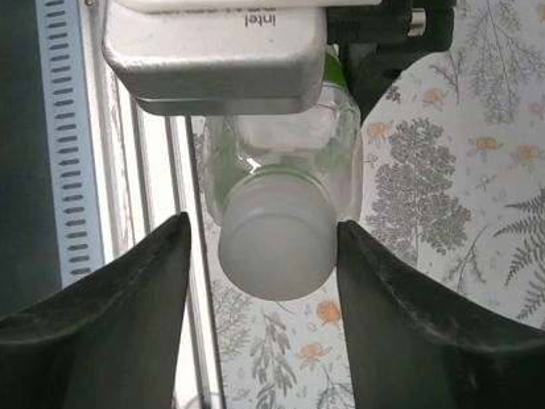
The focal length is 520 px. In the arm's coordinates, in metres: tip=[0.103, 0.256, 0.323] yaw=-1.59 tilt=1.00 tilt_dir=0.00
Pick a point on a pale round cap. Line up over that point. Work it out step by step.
Pale round cap: at (279, 220)
Going straight down, the gripper lands at: (261, 229)
Offset right in the image ≈ 0.006 m
Offset up in the image ≈ 0.002 m
Image right, in the arm's axes = (cos(yaw), sin(yaw)) = (cos(-1.59), sin(-1.59)) = (-0.019, -1.000)
Image up, in the arm's axes = (-sin(yaw), cos(yaw)) = (1.000, -0.019)
Move = offset right × image right + offset up × image up = 0.006 × (-0.019, -1.000) + 0.002 × (1.000, -0.019) = (0.002, -0.006) m
Goal = tip + move = (0.103, 0.256) + (0.002, -0.006) = (0.105, 0.250) m
Length of the move = √(0.002² + (-0.006)²) = 0.006 m
Lined up before the move (within 0.02 m)? 0.006 < 0.02, so yes
